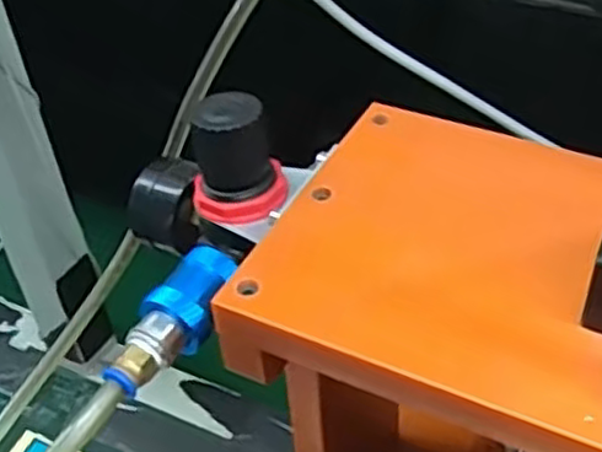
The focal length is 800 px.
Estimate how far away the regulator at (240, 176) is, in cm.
31.6
